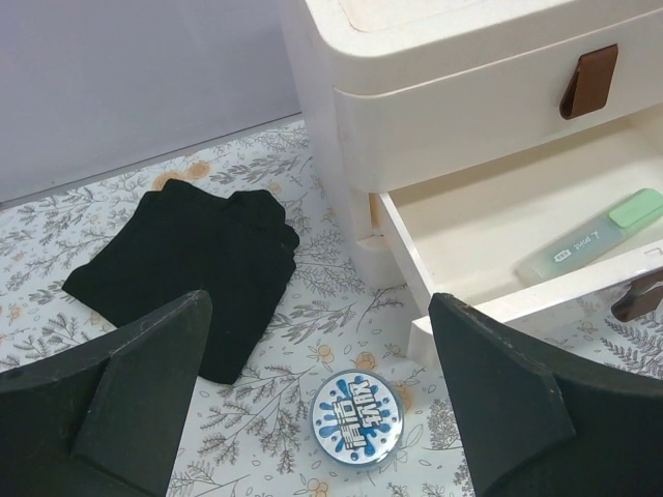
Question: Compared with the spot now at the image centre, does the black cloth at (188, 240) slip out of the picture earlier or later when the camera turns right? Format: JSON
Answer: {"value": "earlier"}

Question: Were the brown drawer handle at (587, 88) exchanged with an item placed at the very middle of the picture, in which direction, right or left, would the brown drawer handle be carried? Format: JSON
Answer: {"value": "left"}

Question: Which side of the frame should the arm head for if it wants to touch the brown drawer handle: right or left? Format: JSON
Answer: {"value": "right"}

